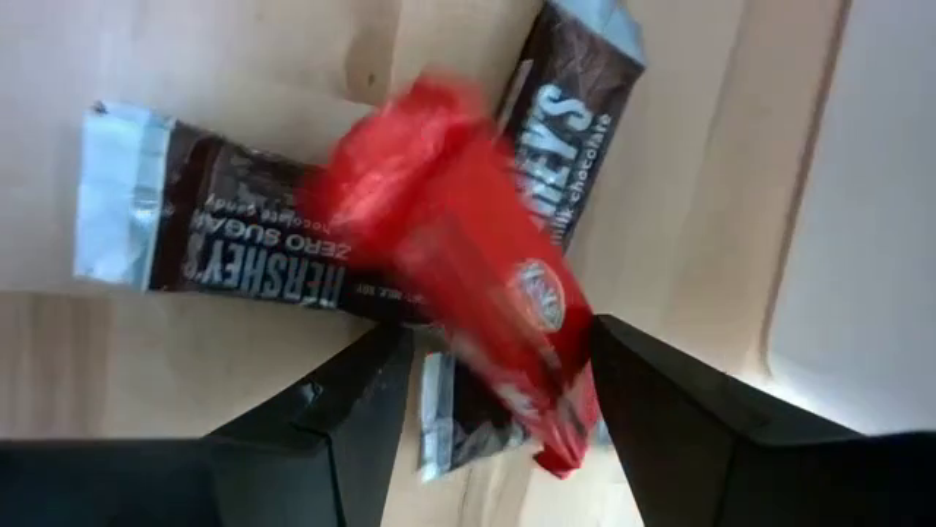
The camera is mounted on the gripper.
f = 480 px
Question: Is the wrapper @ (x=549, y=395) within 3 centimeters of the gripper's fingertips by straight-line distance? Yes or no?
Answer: Yes

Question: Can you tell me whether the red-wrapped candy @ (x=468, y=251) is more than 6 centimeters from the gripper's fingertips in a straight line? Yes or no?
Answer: No

